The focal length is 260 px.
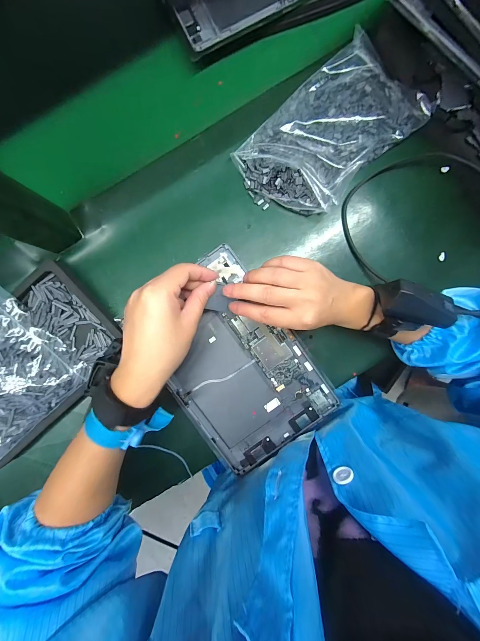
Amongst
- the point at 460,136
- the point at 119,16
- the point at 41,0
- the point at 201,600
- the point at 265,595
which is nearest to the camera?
the point at 265,595

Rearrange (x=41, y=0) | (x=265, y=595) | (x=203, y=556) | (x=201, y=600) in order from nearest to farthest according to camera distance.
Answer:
(x=265, y=595)
(x=201, y=600)
(x=203, y=556)
(x=41, y=0)

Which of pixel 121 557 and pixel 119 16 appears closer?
pixel 121 557

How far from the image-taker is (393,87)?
1.086 ft

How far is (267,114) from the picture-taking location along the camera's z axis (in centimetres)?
33.2

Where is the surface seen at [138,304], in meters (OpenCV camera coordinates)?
(-0.086, -0.013, 0.219)

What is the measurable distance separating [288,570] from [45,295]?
37.7 centimetres

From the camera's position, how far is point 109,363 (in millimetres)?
261

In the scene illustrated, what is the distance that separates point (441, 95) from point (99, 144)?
0.426m

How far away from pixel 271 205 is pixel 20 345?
36.6 centimetres

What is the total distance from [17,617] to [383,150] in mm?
598

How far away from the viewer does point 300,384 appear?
1.090 ft

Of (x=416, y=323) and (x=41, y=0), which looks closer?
(x=416, y=323)

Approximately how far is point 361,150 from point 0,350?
515mm

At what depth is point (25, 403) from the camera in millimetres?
320

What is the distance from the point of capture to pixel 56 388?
12.82 inches

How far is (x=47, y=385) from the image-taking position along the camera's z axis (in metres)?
0.322

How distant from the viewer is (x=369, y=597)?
0.168 metres

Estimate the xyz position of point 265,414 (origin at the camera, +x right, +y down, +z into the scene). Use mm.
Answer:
(34, 122, 337)

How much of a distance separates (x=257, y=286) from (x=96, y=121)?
0.922 feet

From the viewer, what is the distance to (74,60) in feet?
1.476

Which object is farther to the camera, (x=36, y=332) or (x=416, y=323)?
(x=36, y=332)

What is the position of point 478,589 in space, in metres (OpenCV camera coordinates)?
(0.134, 0.151, 0.146)
